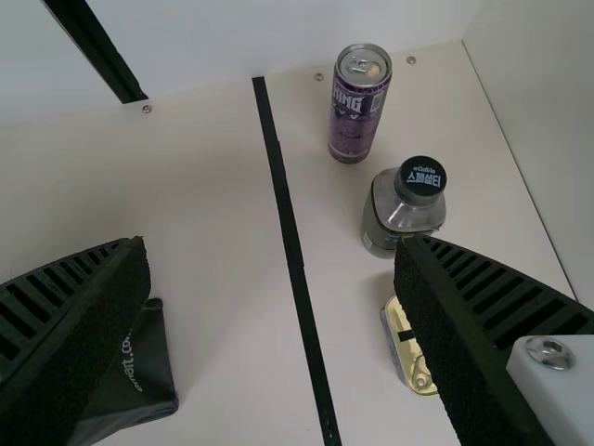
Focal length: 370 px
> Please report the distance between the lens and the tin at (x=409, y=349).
14.4 inches.
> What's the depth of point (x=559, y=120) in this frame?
15.6 inches.
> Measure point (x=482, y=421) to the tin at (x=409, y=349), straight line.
12.9 inches.
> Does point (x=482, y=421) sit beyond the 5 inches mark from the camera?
No.
